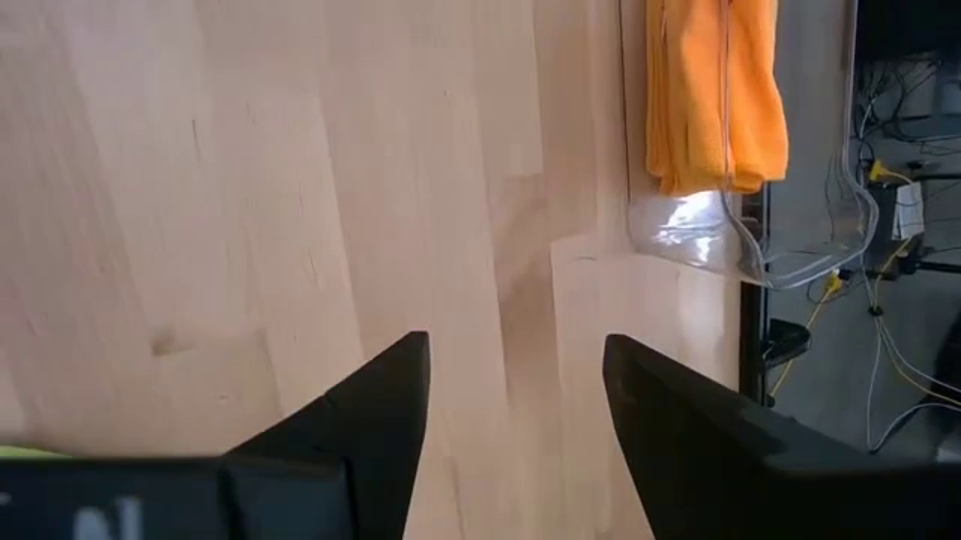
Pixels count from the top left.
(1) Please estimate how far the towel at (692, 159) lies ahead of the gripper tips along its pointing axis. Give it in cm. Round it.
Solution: The towel at (692, 159): 23 centimetres.
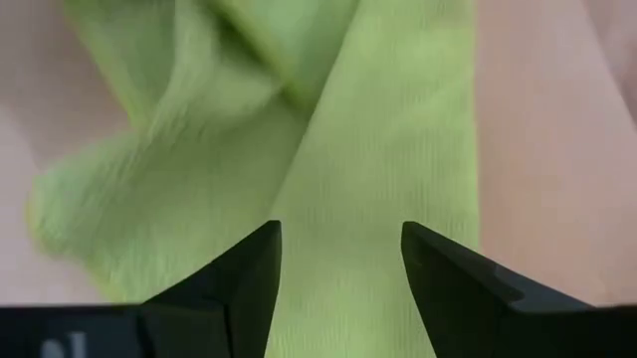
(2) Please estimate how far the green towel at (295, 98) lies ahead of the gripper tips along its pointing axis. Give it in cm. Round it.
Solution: The green towel at (295, 98): 4 centimetres.
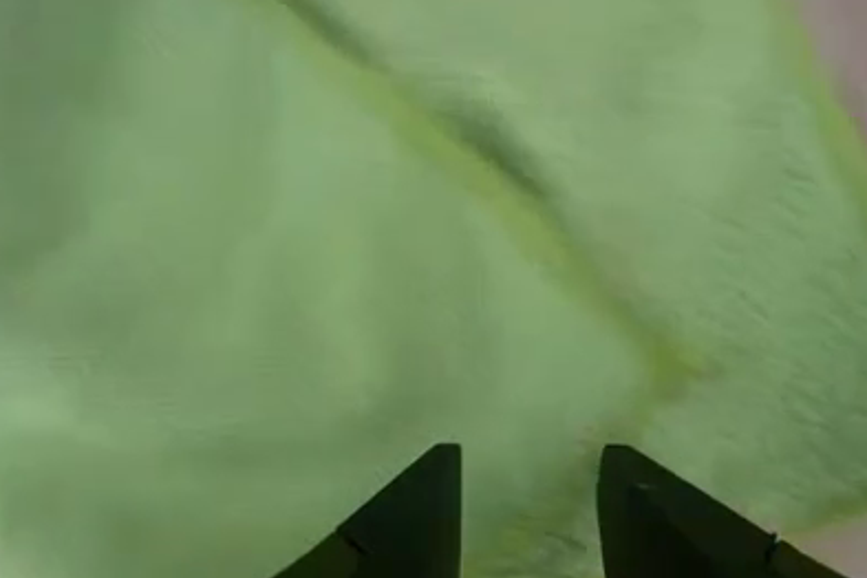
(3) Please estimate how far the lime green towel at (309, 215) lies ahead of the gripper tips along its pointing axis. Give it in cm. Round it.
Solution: The lime green towel at (309, 215): 4 centimetres.
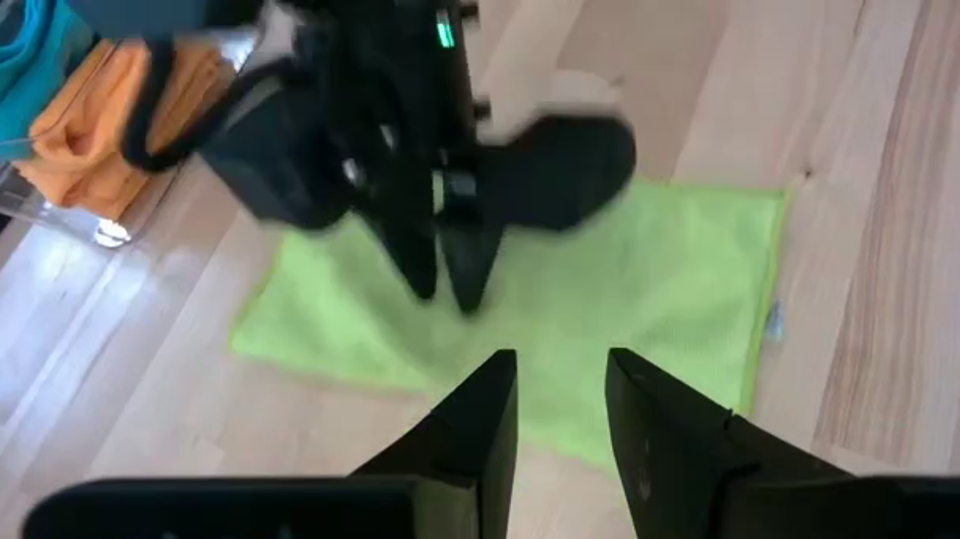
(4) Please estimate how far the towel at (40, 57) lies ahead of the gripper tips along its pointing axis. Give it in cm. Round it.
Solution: The towel at (40, 57): 26 centimetres.
